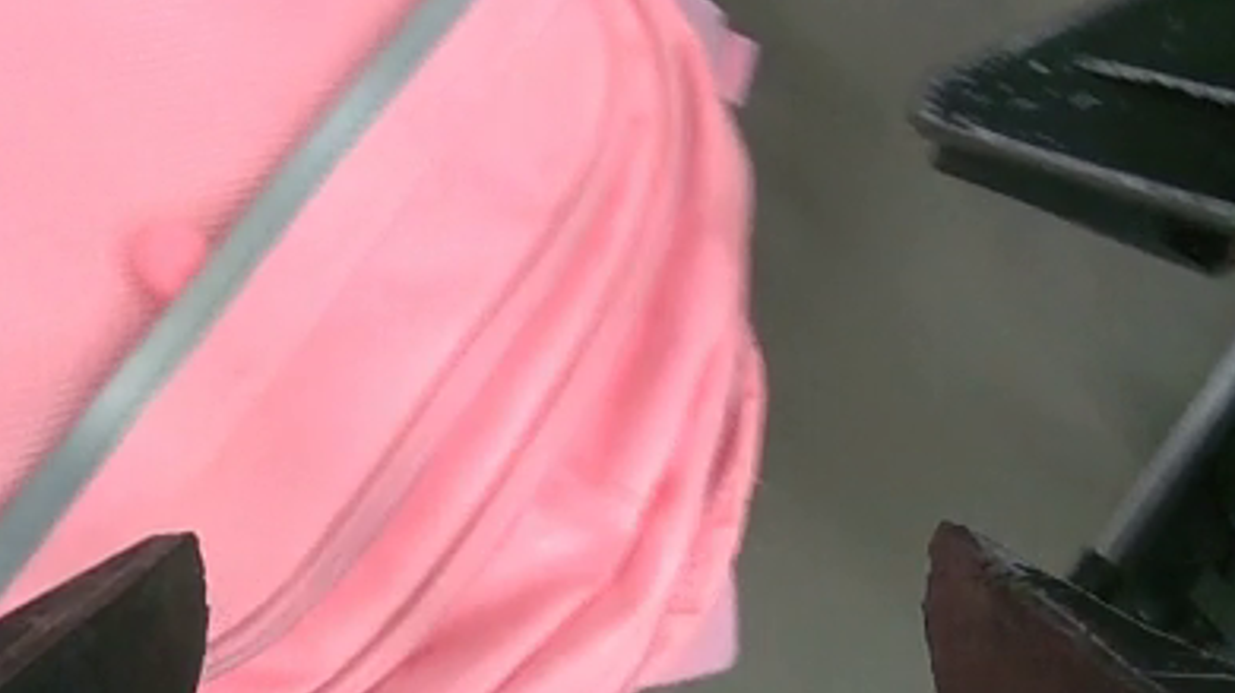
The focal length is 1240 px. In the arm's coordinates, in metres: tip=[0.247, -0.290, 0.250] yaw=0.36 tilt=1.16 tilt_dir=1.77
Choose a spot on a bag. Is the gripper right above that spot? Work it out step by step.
Bag: at (102, 118)
Going straight down, the gripper lands at: (338, 643)
Error right in the image: about -0.063 m
Error up in the image: about 0.114 m
Image right, in the arm's axes = (cos(yaw), sin(yaw)) = (cos(0.36), sin(0.36)) = (0.936, 0.352)
Image up, in the arm's axes = (-sin(yaw), cos(yaw)) = (-0.352, 0.936)
Move = error right * image right + error up * image up = -0.063 * (0.936, 0.352) + 0.114 * (-0.352, 0.936) = (-0.099, 0.085) m
New position = tip + move = (0.247, -0.290) + (-0.099, 0.085) = (0.148, -0.205) m
Length of the move = sqrt((-0.099)^2 + 0.085^2) = 0.130 m
Lined up (within 0.02 m)? 0.130 >= 0.02, so no
